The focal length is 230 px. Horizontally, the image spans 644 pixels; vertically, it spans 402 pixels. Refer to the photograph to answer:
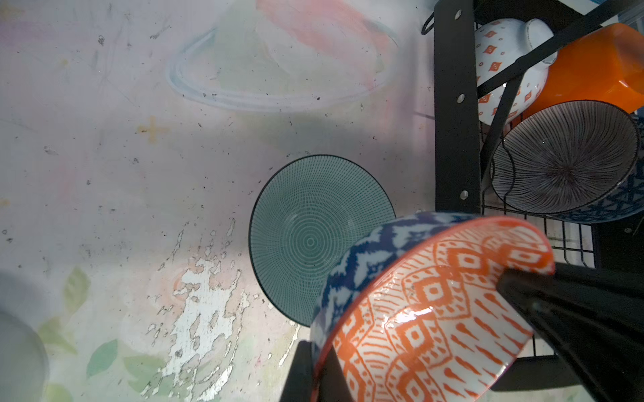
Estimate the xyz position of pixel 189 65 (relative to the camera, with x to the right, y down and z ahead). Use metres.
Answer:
(-0.120, -0.140, 0.219)

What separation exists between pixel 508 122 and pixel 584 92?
71 mm

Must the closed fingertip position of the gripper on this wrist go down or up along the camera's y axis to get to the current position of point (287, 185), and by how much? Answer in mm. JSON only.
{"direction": "up", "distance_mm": 74}

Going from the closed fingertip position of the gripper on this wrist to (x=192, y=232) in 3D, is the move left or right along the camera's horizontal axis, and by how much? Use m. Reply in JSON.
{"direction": "left", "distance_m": 0.108}

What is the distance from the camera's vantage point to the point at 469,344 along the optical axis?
0.13 m

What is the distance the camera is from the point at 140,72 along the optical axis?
207mm

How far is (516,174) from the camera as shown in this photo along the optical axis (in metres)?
0.29

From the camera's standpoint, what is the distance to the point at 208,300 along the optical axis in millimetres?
201

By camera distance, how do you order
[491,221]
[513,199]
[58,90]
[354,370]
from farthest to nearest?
[513,199], [58,90], [354,370], [491,221]

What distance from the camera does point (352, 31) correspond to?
0.28 meters

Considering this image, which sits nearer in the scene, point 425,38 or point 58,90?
point 58,90

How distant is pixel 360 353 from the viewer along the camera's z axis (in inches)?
5.35

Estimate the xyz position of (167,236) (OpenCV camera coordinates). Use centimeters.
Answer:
(-12.8, 1.4, 19.8)

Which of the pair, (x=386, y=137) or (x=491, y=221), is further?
(x=386, y=137)

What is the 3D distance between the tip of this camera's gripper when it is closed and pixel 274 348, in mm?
137

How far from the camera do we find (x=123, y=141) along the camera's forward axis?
19.7 cm

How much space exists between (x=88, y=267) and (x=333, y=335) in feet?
0.71

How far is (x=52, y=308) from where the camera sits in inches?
6.74

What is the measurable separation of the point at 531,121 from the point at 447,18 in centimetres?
15.1

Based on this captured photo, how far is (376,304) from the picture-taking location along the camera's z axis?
14.0cm

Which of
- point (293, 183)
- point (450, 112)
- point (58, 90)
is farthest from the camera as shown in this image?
point (450, 112)

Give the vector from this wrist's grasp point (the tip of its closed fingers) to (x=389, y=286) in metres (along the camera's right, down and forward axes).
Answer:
(0.048, -0.012, 0.045)

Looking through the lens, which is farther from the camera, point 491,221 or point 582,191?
point 582,191

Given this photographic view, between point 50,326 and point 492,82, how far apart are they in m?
0.41

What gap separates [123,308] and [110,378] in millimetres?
50

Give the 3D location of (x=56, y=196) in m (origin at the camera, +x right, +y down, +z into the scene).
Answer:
(-0.205, -0.018, 0.180)

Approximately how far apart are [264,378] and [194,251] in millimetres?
125
